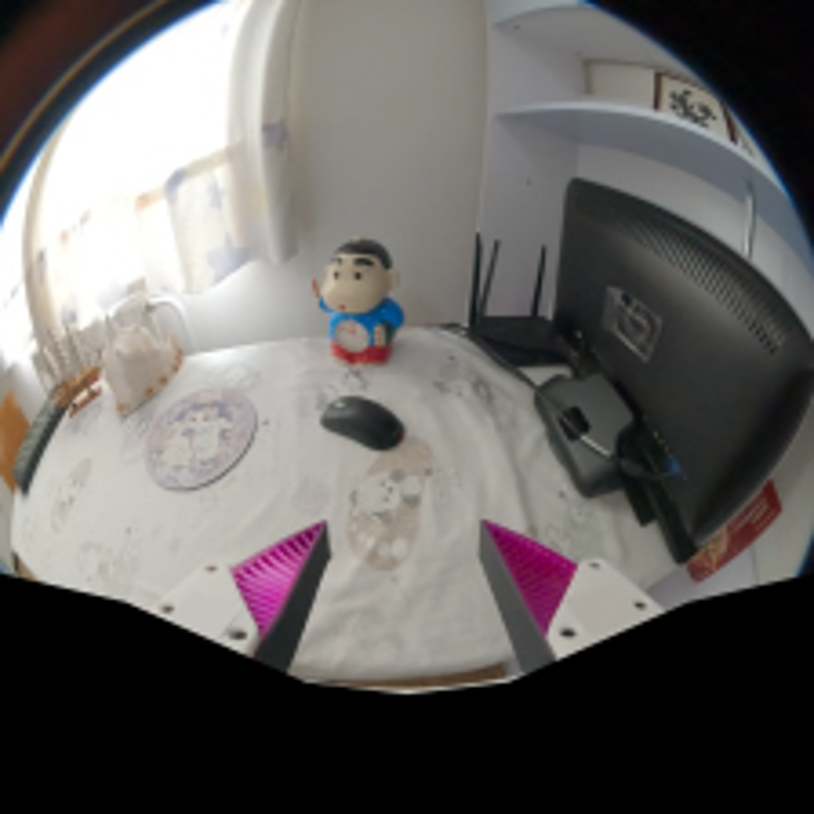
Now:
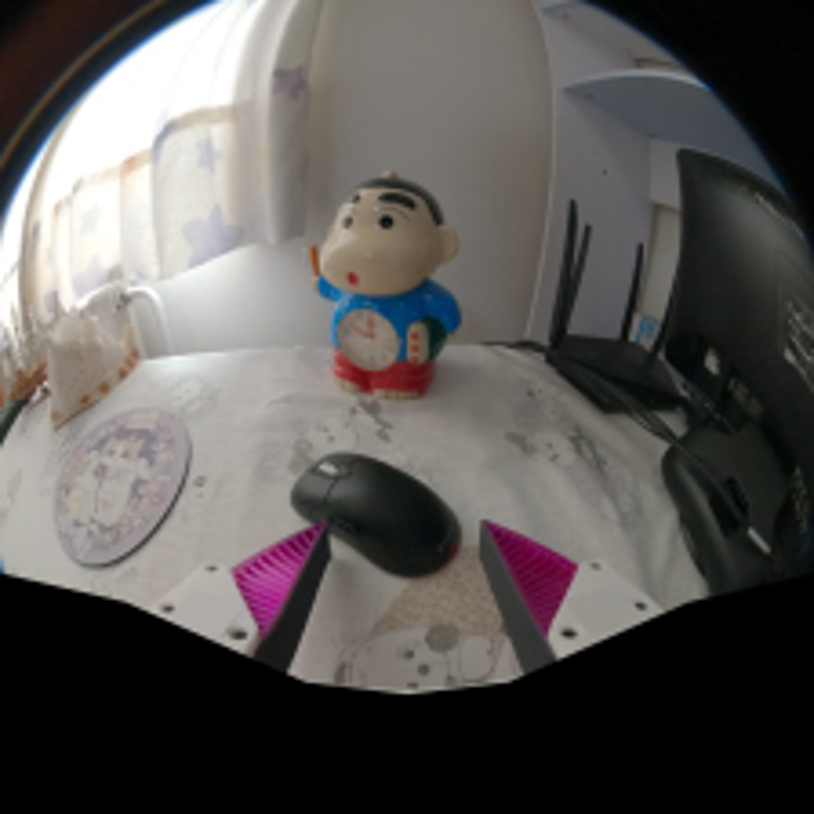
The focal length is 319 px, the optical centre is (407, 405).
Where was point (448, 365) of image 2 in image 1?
[401, 342]
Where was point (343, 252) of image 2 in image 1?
[335, 293]
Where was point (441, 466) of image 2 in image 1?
[395, 401]
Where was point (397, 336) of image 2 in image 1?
[368, 333]
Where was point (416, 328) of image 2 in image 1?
[378, 328]
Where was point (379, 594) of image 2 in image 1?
[368, 458]
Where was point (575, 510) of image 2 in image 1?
[468, 421]
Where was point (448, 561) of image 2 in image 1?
[399, 442]
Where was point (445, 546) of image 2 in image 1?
[396, 434]
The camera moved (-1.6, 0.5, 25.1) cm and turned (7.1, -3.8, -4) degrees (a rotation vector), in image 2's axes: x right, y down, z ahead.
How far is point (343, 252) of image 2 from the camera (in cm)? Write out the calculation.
Match in image 1: (335, 293)
Lens distortion: too large to triangulate
Depth by eye ≈ 23.7 cm
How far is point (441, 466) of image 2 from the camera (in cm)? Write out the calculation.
Match in image 1: (395, 401)
Lens distortion: small
With the camera's turn undone = (395, 401) rotated by (-7.1, 3.8, 4) degrees = (415, 441)
Disparity in x = 415 - 441 = -26 px
Pixels from centre = 415 - 407 = 8 px
Depth = (focal length * move right - pixels from centre * move ahead) / disparity = (319 * (-1.6) - 8 * 25.1) / (-26) = (-510.4 - 200.8) / (-26) = -711.2 / (-26) = 27.4 cm
